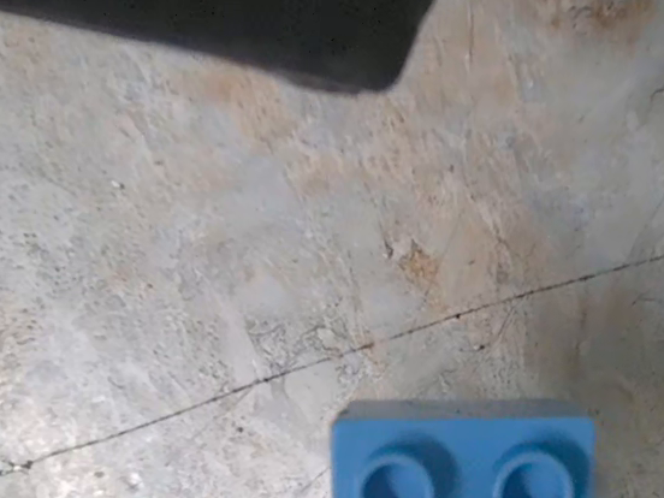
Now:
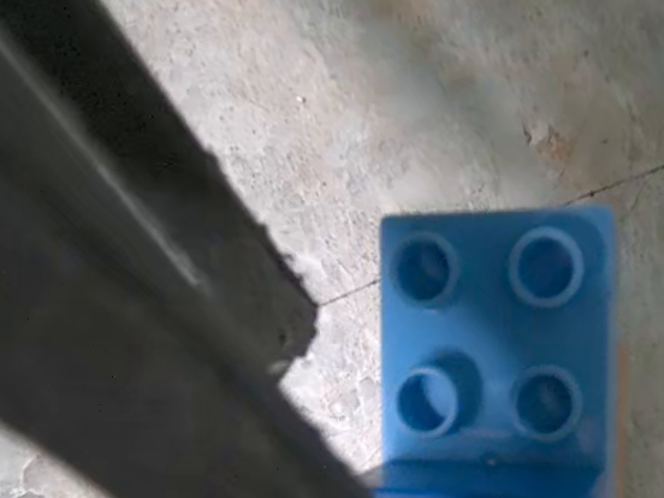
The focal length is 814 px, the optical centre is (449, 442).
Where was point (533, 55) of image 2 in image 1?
[396, 164]
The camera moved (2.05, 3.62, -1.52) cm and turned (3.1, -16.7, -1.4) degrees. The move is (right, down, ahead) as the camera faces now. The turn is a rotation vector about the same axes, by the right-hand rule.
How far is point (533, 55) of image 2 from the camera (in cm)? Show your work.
Same point in image 1: (396, 164)
Lens distortion: small, but non-square pixels can throw off triangulation
Depth: about 18.0 cm
